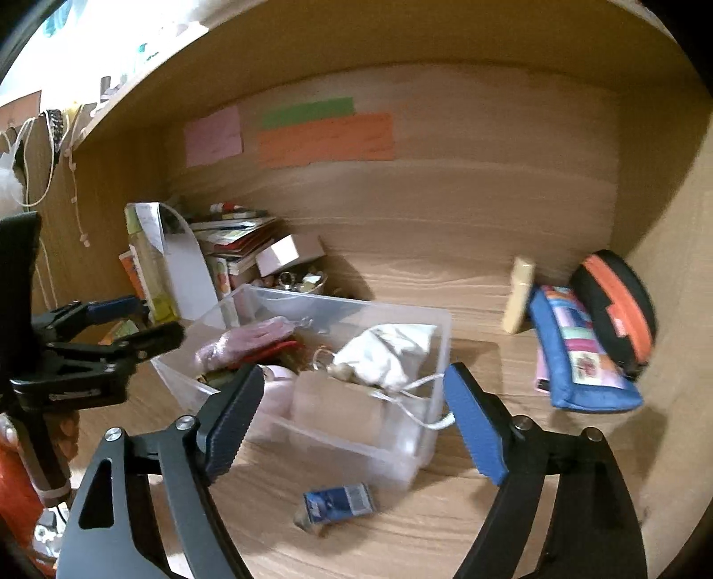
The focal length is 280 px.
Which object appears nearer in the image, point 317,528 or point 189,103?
point 317,528

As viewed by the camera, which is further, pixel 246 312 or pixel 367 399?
pixel 246 312

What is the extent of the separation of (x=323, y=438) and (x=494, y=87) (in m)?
0.390

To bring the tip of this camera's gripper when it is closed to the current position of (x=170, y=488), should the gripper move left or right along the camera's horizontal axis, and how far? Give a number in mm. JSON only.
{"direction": "left", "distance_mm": 45}

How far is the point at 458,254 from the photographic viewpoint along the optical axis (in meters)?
0.350

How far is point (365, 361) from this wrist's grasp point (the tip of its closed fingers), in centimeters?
9.6

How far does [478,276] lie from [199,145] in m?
0.515

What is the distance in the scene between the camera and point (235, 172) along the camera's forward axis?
1.295 ft

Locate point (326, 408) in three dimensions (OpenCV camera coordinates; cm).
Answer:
(-1.9, 8.2, 18.7)

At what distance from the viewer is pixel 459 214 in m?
0.324

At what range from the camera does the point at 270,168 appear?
0.375 m

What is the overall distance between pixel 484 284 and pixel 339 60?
35.2 centimetres

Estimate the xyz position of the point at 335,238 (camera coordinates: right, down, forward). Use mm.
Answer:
(-25, -85, 399)

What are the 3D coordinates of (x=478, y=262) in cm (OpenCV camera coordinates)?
(17.1, -4.6, 34.5)

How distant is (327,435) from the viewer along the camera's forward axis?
15.3cm

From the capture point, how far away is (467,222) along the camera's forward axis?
12.80 inches

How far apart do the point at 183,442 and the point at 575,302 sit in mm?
374

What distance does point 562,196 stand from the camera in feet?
0.842

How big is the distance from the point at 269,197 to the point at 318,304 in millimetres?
212

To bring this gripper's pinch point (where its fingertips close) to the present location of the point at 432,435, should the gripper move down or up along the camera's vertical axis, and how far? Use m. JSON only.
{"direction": "down", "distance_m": 0.049}

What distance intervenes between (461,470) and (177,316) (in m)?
0.482

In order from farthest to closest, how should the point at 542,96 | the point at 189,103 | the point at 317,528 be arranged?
the point at 189,103 → the point at 542,96 → the point at 317,528

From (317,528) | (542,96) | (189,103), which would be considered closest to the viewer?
(317,528)

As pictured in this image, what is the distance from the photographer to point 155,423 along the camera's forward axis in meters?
0.229

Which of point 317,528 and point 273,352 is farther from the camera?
point 273,352

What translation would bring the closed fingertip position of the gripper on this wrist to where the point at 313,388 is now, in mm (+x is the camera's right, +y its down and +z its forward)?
(-30, 33, 67)

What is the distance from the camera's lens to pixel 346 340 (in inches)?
12.70
